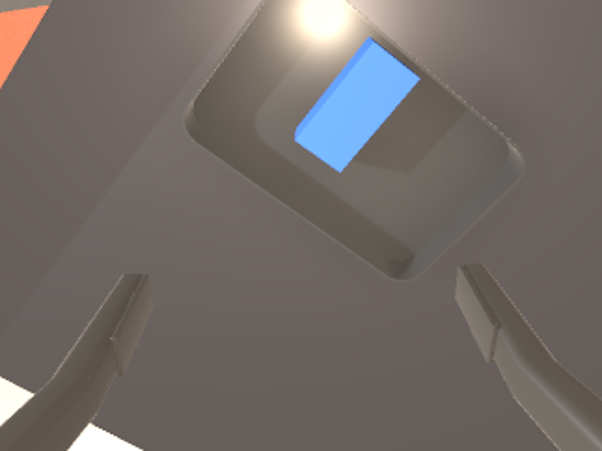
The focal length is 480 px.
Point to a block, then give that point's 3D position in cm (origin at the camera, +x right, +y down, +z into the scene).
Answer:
(355,105), at (3.5, -8.0, 30.0)

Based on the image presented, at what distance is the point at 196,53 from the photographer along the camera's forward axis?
31.2 cm

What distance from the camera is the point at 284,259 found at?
1.292 ft

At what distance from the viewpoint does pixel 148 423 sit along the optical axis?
0.487 m

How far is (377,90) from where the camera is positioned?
29.4 centimetres

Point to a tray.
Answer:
(394, 174)

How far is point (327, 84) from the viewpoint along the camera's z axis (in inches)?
12.51
